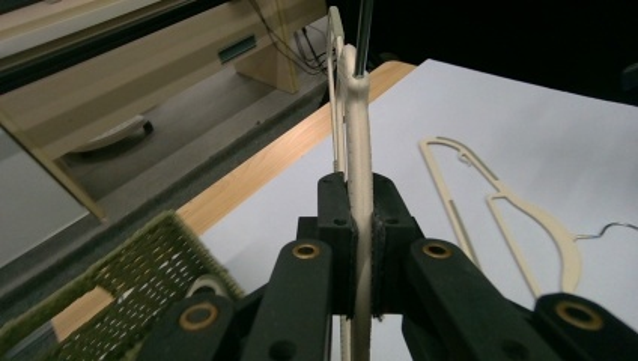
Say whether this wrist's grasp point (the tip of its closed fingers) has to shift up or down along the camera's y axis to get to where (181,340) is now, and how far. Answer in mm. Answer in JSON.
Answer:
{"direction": "down", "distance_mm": 18}

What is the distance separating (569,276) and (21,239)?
5.288ft

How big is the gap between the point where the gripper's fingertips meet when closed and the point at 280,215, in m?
0.358

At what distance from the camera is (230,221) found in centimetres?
46.9

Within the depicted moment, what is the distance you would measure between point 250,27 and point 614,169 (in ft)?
4.862

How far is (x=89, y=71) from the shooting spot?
115.6 cm

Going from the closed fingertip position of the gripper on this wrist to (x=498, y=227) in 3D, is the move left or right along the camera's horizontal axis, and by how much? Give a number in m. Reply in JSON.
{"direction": "right", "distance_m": 0.211}

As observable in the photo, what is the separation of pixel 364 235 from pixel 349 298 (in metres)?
0.017

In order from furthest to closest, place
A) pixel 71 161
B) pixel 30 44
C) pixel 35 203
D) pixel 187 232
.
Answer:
1. pixel 71 161
2. pixel 35 203
3. pixel 30 44
4. pixel 187 232

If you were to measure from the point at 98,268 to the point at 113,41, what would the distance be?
2.739 ft

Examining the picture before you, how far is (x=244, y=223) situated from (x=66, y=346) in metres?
0.227

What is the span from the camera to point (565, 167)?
451mm

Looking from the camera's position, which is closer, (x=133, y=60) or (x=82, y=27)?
(x=82, y=27)

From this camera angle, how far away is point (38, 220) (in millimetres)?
1205

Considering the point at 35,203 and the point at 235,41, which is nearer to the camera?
the point at 35,203

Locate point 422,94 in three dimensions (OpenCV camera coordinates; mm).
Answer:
(197, -167, 626)

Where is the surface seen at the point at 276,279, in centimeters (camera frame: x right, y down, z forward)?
(-0.9, 1.9, 6.4)

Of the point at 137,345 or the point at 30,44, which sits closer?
the point at 137,345

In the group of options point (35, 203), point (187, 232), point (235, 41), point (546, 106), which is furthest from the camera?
point (235, 41)

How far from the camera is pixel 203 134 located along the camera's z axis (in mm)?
1728

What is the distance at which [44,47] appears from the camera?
1020mm

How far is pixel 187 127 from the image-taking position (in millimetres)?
1804

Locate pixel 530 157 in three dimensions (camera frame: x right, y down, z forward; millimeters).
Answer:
(308, -34, 473)

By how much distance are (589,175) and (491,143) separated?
0.129 metres

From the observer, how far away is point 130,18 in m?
1.150

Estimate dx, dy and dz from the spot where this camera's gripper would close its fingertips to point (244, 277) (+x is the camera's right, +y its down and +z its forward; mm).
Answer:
(-102, 112, 288)

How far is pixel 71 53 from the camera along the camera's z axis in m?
0.833
